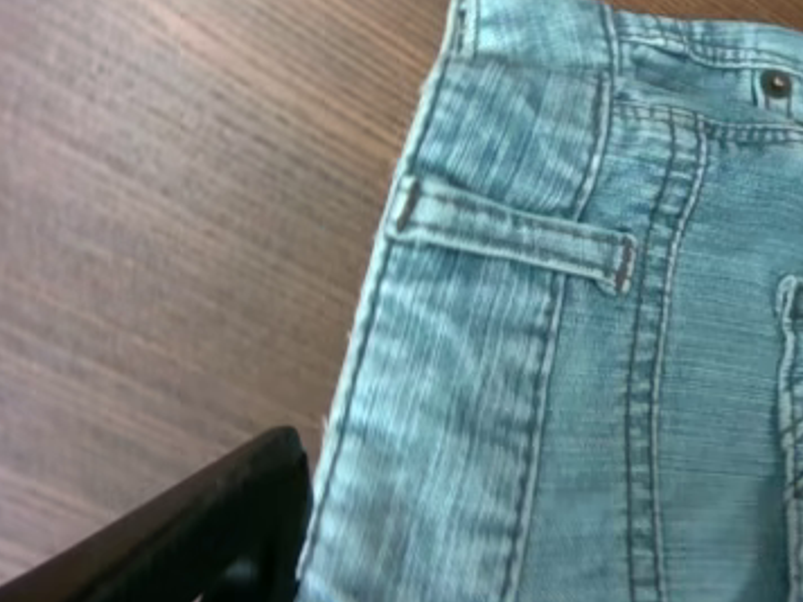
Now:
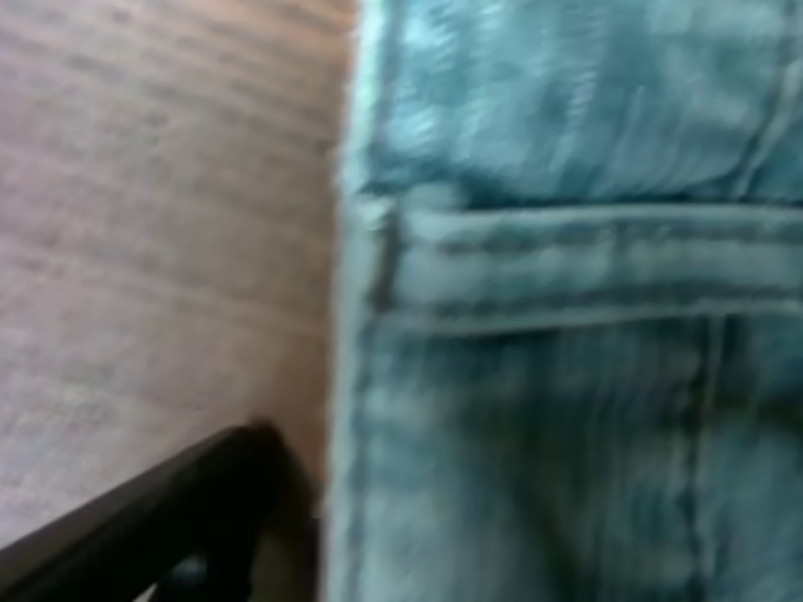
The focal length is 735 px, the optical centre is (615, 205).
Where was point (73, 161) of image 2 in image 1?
[243, 186]
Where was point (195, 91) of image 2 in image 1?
[310, 162]
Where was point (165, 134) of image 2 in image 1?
[291, 180]
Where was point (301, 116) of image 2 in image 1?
[360, 182]
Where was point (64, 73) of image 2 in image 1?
[251, 143]
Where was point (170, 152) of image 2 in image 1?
[291, 189]
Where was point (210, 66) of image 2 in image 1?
[321, 151]
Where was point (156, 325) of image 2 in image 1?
[260, 277]
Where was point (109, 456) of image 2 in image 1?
[217, 344]
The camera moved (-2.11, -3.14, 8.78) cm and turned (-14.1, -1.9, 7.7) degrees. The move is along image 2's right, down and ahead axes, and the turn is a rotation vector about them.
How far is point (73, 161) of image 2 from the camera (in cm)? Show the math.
In image 1: (243, 186)
Lens distortion: too large to triangulate
Depth by eye ≈ 9.1 cm
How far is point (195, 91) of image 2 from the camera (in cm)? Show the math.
In image 1: (310, 162)
Lens distortion: small
Corrected for the turn = (310, 162) rotated by (14.1, 1.9, -7.7) degrees = (312, 18)
Parallax in x = 312 − 195 = 117 px
Pixels from centre = 312 − 615 = -303 px
Depth = (focal length × move right − pixels from centre × move ahead) / parallax = (735 × (-2.11) − (-303) × 8.78) / 117 = (-1550.85 − (-2660.34)) / 117 = 1109.49 / 117 = 9.5 cm
